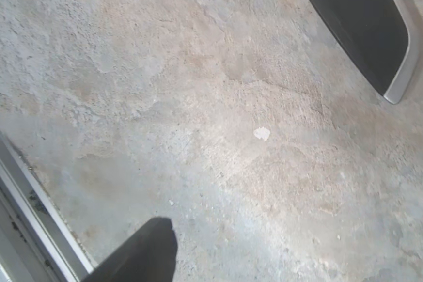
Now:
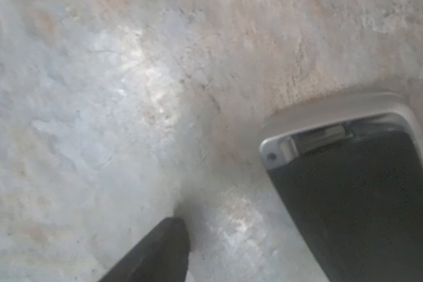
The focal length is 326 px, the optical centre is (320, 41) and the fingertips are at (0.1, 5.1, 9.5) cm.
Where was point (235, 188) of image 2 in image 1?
[293, 23]
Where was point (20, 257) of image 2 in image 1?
[189, 76]
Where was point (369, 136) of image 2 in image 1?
out of view
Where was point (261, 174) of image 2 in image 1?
[306, 13]
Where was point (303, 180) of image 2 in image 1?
out of view
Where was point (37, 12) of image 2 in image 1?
out of view
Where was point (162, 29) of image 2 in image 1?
out of view
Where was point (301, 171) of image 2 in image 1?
out of view
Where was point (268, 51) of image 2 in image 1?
out of view
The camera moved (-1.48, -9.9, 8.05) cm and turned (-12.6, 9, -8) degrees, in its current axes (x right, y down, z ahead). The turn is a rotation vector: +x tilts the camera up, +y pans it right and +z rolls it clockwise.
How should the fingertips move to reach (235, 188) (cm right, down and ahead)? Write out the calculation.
In image 1: (293, 23)
Lens distortion: small
Without the rotation = (293, 23) rotated by (12.6, -9, 8) degrees = (246, -60)
Parallax in y = -60 - 188 = -248 px
Pixels from centre = -60 - 41 = -101 px
Depth = (focal length · move down - pixels from centre · move ahead) / parallax = (326 · (-9.9) - (-101) · 8.05) / (-248) = (-3227.4 - (-813.05)) / (-248) = -2414.35 / (-248) = 9.7 cm
Right of the camera ≈ -2.5 cm
Down from the camera ≈ 4.1 cm
From the fingertips = (right, down, depth) - fingertips = (-2.5, 4.1, 9.7) - (0.1, 5.1, 9.5) = (-2.6, -1.0, 0.2) cm
Would closing now pinch that exact spot? maybe
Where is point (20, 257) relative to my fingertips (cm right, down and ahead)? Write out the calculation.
In image 1: (189, 76)
Lens distortion: small
Without the rotation = (189, 76) rotated by (12.6, -9, 8) degrees = (125, -20)
Parallax in y = -20 - 257 = -277 px
Pixels from centre = -20 - 41 = -61 px
Depth = (focal length · move down - pixels from centre · move ahead) / parallax = (326 · (-9.9) - (-61) · 8.05) / (-277) = (-3227.4 - (-491.05)) / (-277) = -2736.35 / (-277) = 9.9 cm
Right of the camera ≈ -9.2 cm
Down from the camera ≈ 6.1 cm
From the fingertips = (right, down, depth) - fingertips = (-9.2, 6.1, 9.9) - (0.1, 5.1, 9.5) = (-9.3, 1.0, 0.4) cm
Would closing now pinch that exact spot? no
